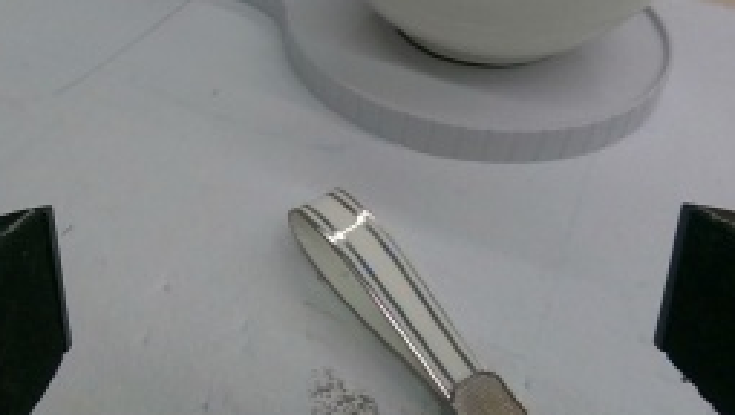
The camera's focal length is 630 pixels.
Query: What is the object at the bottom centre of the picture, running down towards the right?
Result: A looped white strap with dark stripes
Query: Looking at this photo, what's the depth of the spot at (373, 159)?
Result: Estimated at 0.235m.
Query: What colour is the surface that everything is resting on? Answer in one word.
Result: White
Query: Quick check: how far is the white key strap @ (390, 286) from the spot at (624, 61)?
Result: It comes to 0.160m.
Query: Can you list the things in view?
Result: There is a striped white strap loop, a rounded grey base or tray, the bottom of a pale rounded object like a bowl, and two dark gripper fingers at the sides.
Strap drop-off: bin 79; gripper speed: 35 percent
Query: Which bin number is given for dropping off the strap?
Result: The strap should go in bin 79.
